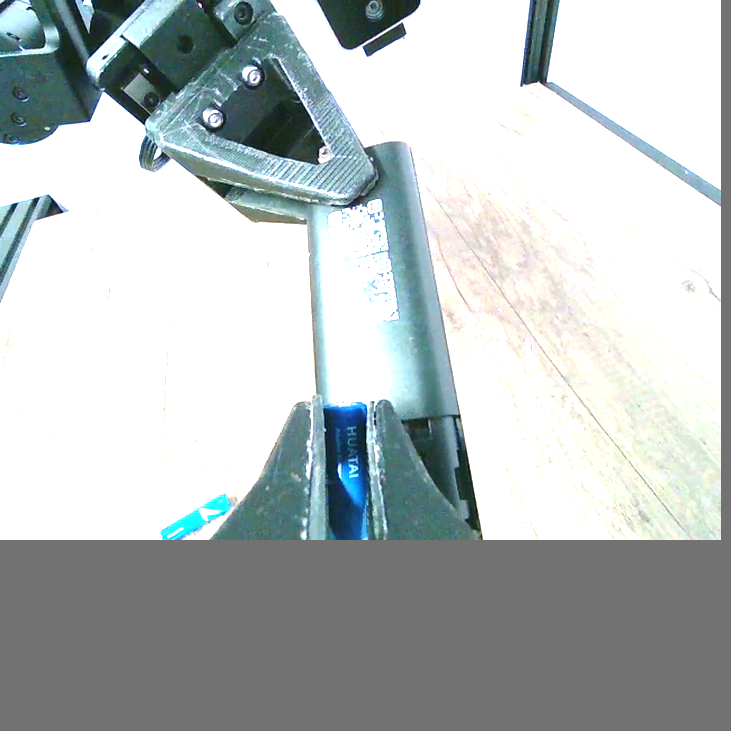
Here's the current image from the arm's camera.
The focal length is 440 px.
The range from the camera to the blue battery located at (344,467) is 86 mm.
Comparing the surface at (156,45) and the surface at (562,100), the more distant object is the surface at (562,100).
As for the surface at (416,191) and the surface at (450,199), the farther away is the surface at (450,199).
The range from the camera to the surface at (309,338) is 367 mm.
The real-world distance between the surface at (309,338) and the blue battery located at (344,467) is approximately 285 mm.
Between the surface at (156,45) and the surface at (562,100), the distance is 561 mm.
